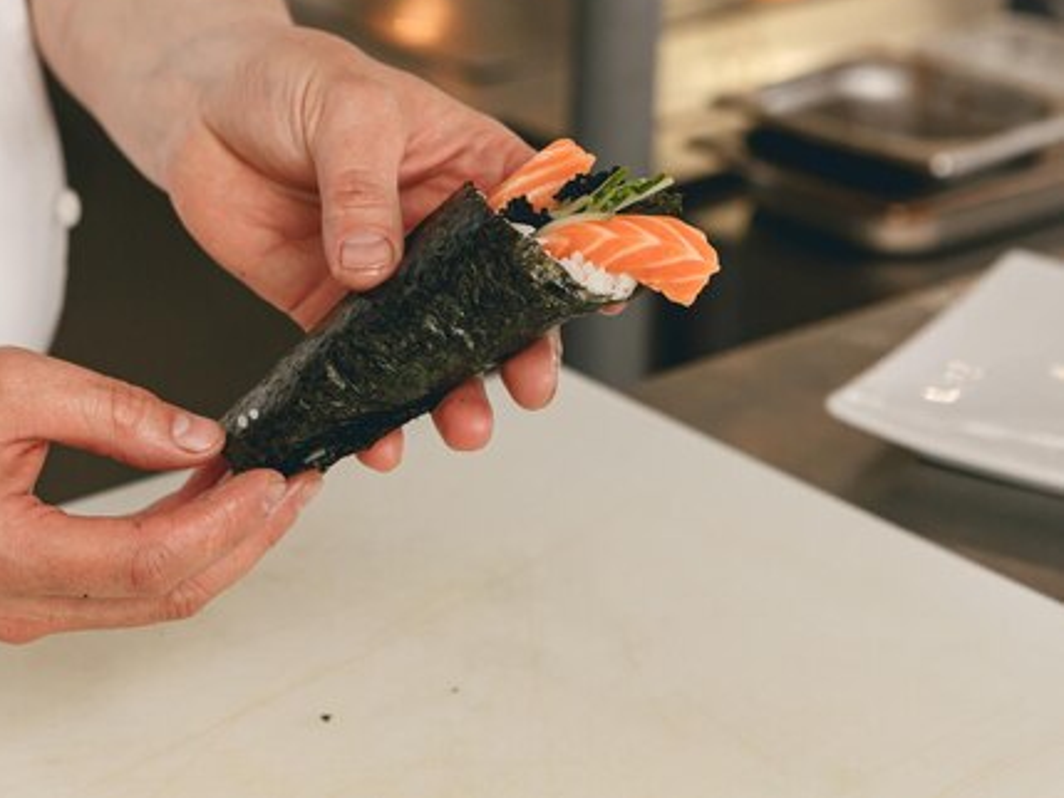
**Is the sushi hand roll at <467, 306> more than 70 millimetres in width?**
No.

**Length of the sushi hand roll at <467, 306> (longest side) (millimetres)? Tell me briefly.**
It's about 137 millimetres long.

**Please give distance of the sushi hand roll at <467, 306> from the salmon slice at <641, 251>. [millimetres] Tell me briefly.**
I get 48 millimetres.

